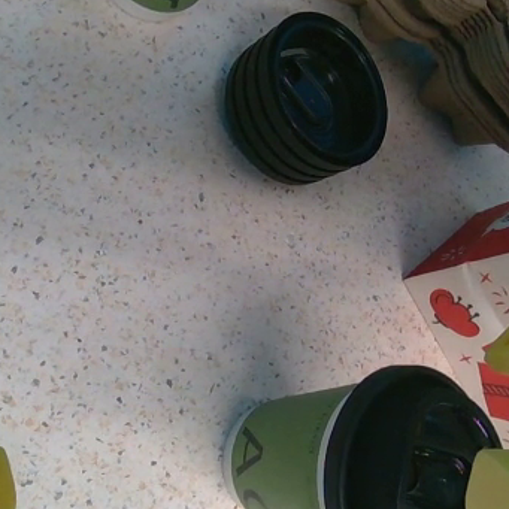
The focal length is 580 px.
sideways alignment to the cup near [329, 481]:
right 1.3 in
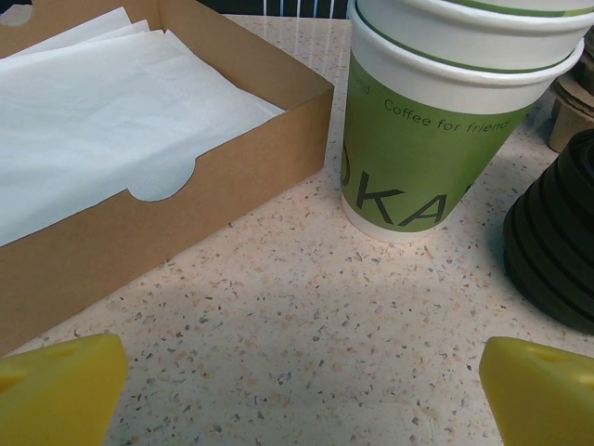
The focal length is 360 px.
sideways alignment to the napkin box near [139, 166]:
left 3.7 in
